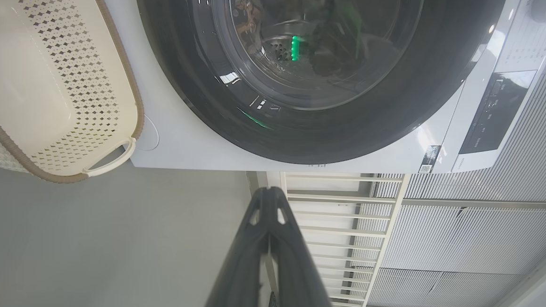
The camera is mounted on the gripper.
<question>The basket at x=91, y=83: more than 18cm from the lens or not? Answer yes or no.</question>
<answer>Yes</answer>
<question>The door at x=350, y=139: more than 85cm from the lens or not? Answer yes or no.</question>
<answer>No</answer>
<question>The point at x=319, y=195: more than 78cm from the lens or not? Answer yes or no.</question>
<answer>Yes</answer>
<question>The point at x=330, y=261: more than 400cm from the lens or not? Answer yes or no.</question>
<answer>No</answer>
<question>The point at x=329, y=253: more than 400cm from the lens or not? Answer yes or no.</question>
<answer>No</answer>
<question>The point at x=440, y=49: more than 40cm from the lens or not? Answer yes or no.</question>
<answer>No</answer>
